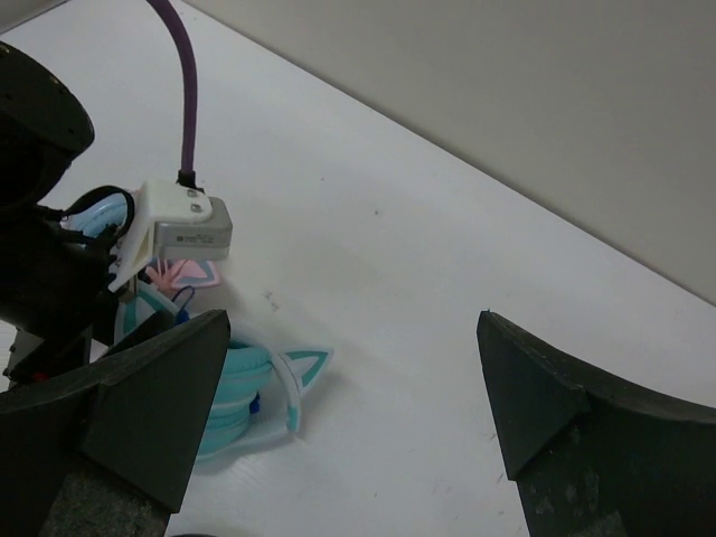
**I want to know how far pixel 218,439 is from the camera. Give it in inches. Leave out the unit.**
13.6

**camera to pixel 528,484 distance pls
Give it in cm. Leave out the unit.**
10.3

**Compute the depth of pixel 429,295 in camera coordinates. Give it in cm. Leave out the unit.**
49.1

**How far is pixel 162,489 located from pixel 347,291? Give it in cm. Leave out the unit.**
37.9

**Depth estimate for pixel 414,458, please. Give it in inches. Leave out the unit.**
16.1

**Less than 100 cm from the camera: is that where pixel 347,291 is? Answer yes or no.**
Yes

